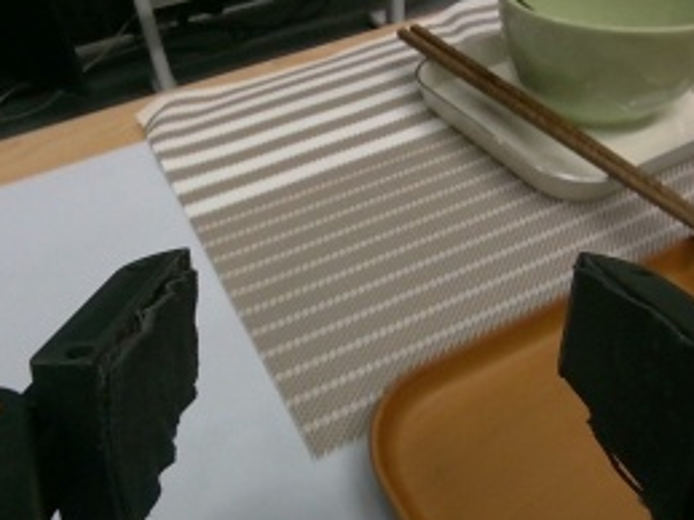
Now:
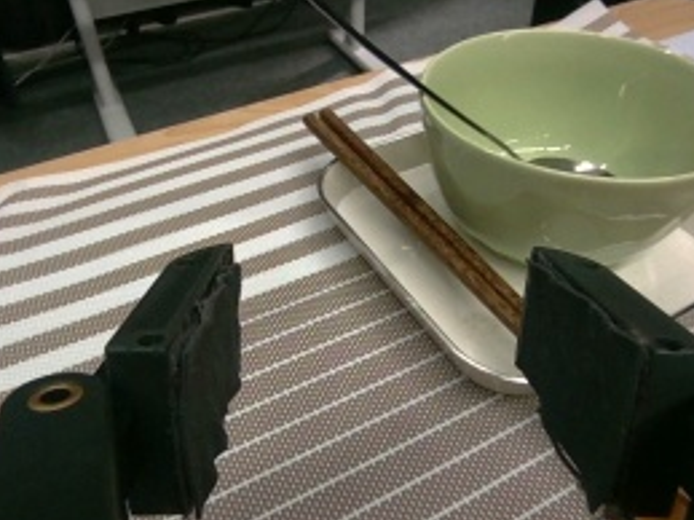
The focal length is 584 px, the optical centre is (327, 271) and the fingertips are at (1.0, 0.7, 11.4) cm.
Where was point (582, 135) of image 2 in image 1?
[627, 16]
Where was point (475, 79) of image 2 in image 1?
out of view
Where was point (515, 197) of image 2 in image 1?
[576, 54]
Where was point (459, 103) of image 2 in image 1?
[528, 0]
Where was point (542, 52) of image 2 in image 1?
out of view
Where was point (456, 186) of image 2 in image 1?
[529, 62]
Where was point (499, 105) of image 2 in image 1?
[559, 4]
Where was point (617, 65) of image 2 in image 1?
out of view
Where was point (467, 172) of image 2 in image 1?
[537, 44]
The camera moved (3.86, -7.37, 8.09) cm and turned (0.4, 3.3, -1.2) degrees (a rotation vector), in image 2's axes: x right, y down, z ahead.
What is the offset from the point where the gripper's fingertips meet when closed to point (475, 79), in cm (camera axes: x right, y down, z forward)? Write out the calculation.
Match in image 1: out of view, so can't triangulate
Estimated depth: about 26.7 cm
Right of the camera = (x - centre x) * depth / focal length = (475 - 327) * 26.7 / 584 = 6.8 cm
Down from the camera = (y - centre y) * depth / focal length = (79 - 271) * 26.7 / 584 = -8.8 cm
Offset = (right, down, depth) - fingertips = (6.8, -8.8, 26.7) - (1.0, 0.7, 11.4) = (5.8, -9.5, 15.3) cm
Between the fingers? no
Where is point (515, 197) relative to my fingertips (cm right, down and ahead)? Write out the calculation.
Match in image 1: (576, 54)
Lens distortion: small
Corrected for the turn = (576, 54) rotated by (-0.4, -3.3, 1.2) degrees = (541, 68)
Parallax in y = 68 - 197 = -129 px
Pixels from centre = 68 - 271 = -203 px
Depth = (focal length * move down - pixels from centre * move ahead) / parallax = (584 * (-7.37) - (-203) * 8.09) / (-129) = (-4304.08 - (-1642.27)) / (-129) = -2661.81 / (-129) = 20.6 cm
Right of the camera = (x - centre x) * depth / focal length = (515 - 327) * 20.6 / 584 = 6.6 cm
Down from the camera = (y - centre y) * depth / focal length = (197 - 271) * 20.6 / 584 = -2.6 cm
Offset = (right, down, depth) - fingertips = (6.6, -2.6, 20.6) - (1.0, 0.7, 11.4) = (5.6, -3.3, 9.2) cm
Between the fingers? no
